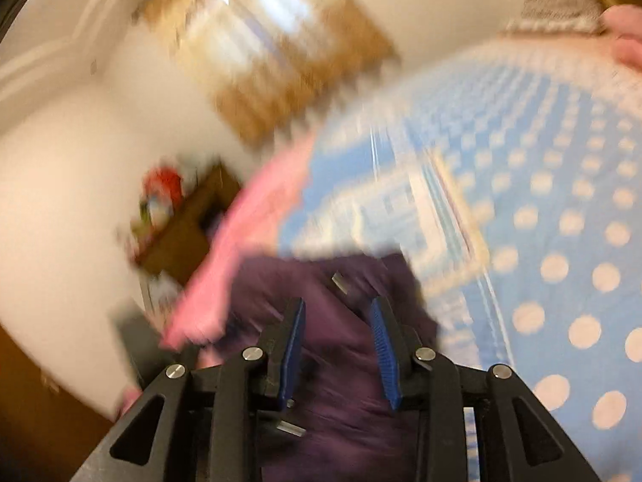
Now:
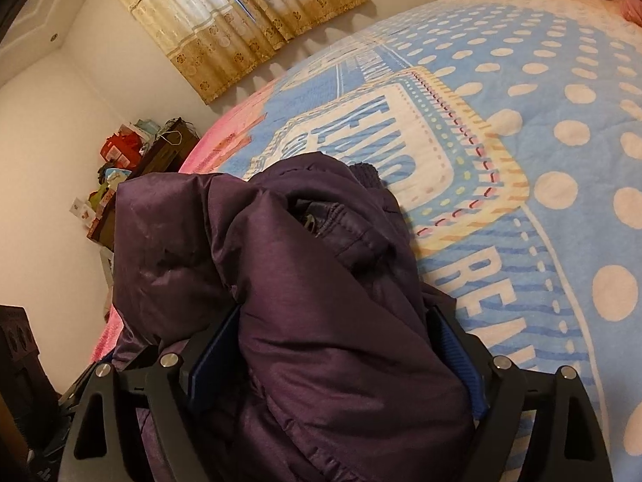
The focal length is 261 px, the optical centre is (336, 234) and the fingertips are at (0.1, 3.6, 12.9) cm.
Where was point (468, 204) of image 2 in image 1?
[453, 269]
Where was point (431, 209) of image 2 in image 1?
[432, 271]
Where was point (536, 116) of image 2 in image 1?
[505, 206]
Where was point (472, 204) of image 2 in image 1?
[455, 268]
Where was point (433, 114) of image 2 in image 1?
[440, 202]
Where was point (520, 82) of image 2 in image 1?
[502, 173]
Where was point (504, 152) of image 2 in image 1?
[479, 236]
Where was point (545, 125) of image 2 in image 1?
[509, 213]
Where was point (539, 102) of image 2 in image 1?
[511, 192]
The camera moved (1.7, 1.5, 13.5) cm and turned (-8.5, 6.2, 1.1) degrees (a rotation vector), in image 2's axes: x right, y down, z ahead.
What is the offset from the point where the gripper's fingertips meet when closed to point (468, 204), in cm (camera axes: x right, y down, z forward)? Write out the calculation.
In image 1: (453, 269)
Lens distortion: noticeable, but triangulation still works here
Without the rotation = (453, 269) rotated by (8.5, -6.2, -1.1) degrees = (420, 228)
Shift in x = 420 − 468 = -48 px
Pixels from centre = 420 − 336 = 84 px
Depth = (focal length × move right − pixels from centre × move ahead) ÷ shift = (261 × 1.7 − 84 × 13.5) ÷ (-48) = (443.7 − 1134) ÷ (-48) = -690.3 ÷ (-48) = 14.4 cm
Right of the camera ≈ 8.1 cm
Down from the camera ≈ -1.8 cm
Offset = (right, down, depth) − fingertips = (8.1, -1.8, 14.4) − (0.1, 3.6, 12.9) = (8.0, -5.4, 1.5) cm
Between the fingers? no
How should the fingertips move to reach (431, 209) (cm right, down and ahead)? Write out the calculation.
In image 1: (432, 271)
Lens distortion: too large to triangulate
Depth by eye ≈ 16.6 cm
Right of the camera ≈ 6.3 cm
Down from the camera ≈ -1.7 cm
Offset = (right, down, depth) − fingertips = (6.3, -1.7, 16.6) − (0.1, 3.6, 12.9) = (6.2, -5.3, 3.7) cm
Between the fingers? no
